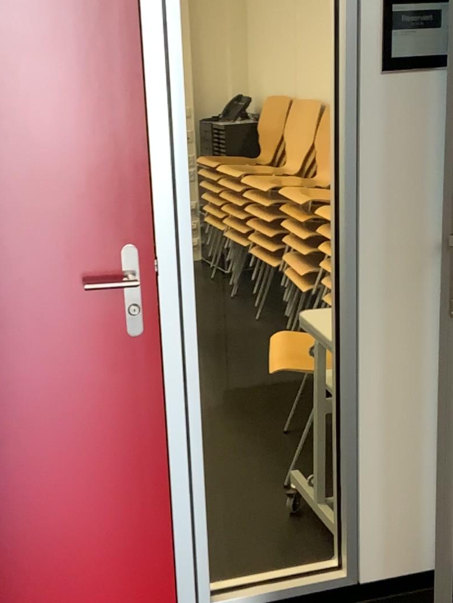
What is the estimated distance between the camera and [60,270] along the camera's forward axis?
7.05 feet

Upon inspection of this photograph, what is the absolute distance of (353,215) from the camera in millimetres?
2327

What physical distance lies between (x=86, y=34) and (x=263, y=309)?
9.34 ft

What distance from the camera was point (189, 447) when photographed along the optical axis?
2354 millimetres

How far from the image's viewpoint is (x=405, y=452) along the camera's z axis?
255cm

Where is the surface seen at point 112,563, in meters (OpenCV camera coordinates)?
(-0.30, 0.68, 2.39)

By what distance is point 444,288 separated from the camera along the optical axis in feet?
7.87

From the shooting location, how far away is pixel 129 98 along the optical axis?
82.3 inches

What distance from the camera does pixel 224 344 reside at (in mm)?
4595

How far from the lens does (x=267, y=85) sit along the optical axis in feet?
12.6

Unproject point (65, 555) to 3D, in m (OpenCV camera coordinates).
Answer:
(-0.41, 0.65, 2.34)

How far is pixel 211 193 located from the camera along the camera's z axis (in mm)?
4404

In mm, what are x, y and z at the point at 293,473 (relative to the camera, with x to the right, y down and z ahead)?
(233, 600, 3196)

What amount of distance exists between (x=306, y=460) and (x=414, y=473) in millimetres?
693
